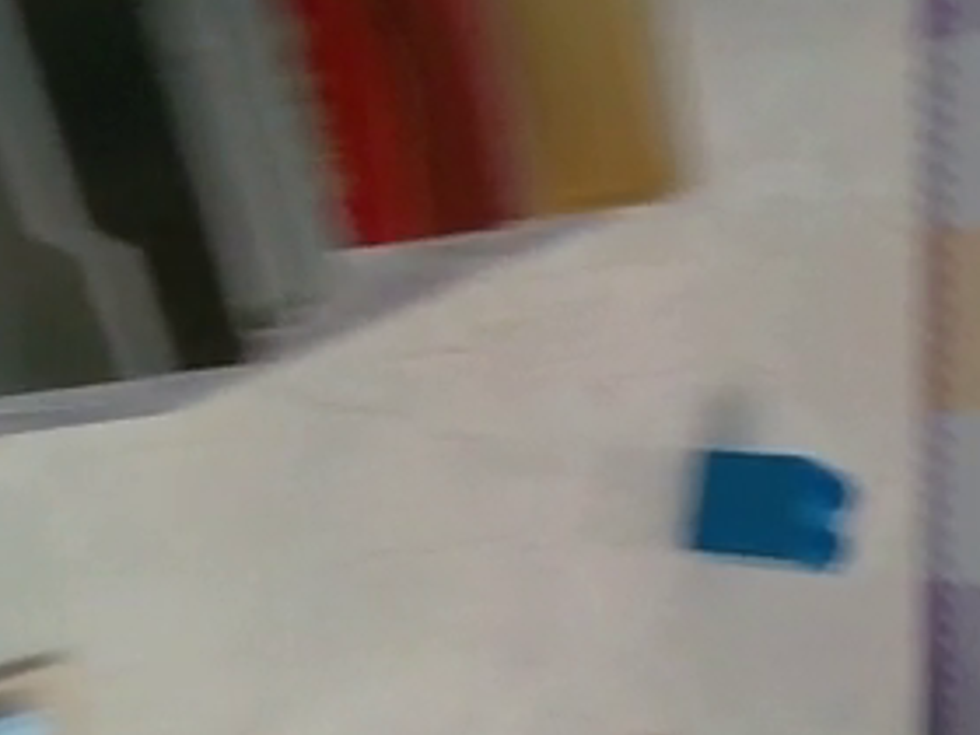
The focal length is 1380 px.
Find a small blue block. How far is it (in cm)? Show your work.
Location: (768, 505)
Edges: (696, 498), (848, 520)
Apparent size = √((848 - 696)² + (520 - 498)²) = 154 px
True size ≈ 4.7 cm
Depth = focal length · true size / apparent size = 1380 · 4.7 / 154 = 42.1 cm
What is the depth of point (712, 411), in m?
0.43
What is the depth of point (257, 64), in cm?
18.8
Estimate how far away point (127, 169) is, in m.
0.18
